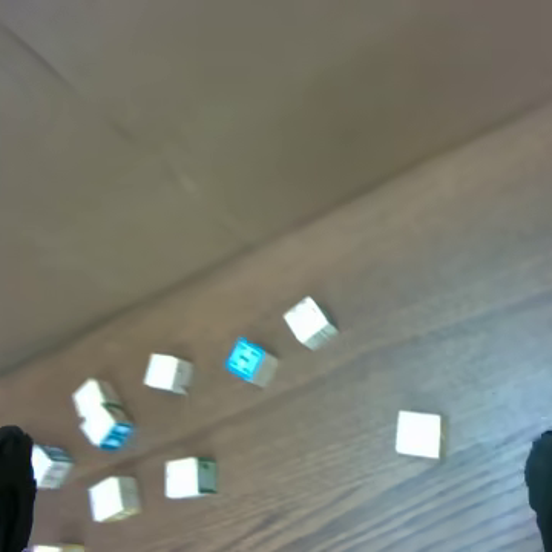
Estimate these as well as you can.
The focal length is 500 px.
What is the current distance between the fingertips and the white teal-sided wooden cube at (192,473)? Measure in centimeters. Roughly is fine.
Measured from the fingertips, the white teal-sided wooden cube at (192,473) is 37 centimetres away.
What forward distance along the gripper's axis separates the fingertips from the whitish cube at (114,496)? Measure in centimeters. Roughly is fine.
The forward distance from the fingertips along the approach axis to the whitish cube at (114,496) is 26 centimetres.
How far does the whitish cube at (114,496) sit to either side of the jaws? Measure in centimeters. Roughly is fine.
The side-to-side move that centers the gripper on the whitish cube at (114,496) is 17 centimetres to the left.
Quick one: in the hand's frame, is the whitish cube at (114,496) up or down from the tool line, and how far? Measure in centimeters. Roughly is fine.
The up/down move of the end effector in its own frame that lines it up with the whitish cube at (114,496) is 30 centimetres down.
